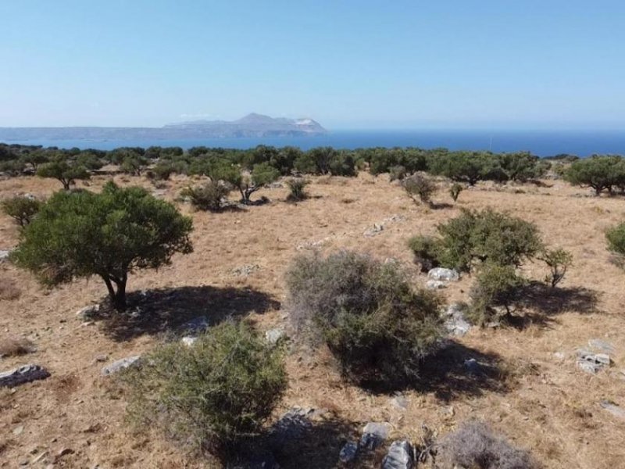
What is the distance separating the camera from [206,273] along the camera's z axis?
55.2ft

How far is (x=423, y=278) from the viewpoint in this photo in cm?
1510

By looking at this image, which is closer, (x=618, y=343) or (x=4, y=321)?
(x=618, y=343)

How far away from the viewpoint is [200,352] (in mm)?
6570

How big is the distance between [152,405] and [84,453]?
1.72 metres

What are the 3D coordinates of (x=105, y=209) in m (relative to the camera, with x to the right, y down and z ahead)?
(-6.17, -0.73, 12.66)

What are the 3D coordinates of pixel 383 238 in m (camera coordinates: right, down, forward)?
(3.38, 0.20, 20.11)

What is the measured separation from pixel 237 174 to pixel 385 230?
43.6 feet

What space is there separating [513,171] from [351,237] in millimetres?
28500

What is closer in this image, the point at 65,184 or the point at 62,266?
the point at 62,266

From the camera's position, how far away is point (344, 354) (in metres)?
8.76

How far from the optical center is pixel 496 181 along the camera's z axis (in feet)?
135

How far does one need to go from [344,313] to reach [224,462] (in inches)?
134

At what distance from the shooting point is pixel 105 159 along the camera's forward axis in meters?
65.1

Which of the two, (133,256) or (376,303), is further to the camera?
(133,256)

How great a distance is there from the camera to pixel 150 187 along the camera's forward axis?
36.0 metres

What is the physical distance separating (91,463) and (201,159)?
151 feet

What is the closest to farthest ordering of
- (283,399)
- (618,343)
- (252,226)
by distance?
(283,399) → (618,343) → (252,226)

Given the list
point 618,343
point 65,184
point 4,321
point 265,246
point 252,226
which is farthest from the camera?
point 65,184

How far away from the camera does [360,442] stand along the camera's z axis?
7.03 meters

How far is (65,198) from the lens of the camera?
13.8 meters

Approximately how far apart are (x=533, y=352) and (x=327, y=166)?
39.5 metres

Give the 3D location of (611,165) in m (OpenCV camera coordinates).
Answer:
(23.21, -5.37, 33.03)
